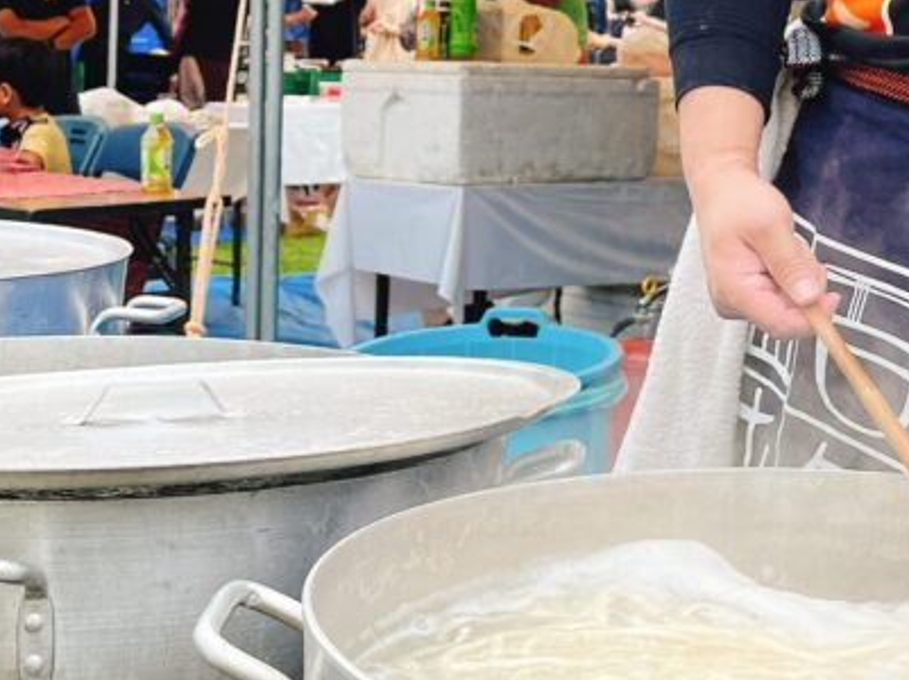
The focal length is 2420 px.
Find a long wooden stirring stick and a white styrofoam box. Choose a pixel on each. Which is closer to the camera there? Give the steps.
Long wooden stirring stick: pixel (894, 431), depth ≈ 155.4 cm
White styrofoam box: pixel (497, 123), depth ≈ 442.2 cm
Comparison: 155.4 < 442.2
Closer: long wooden stirring stick
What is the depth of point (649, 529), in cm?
157.8
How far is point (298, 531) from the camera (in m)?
1.480
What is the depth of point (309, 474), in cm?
147.9
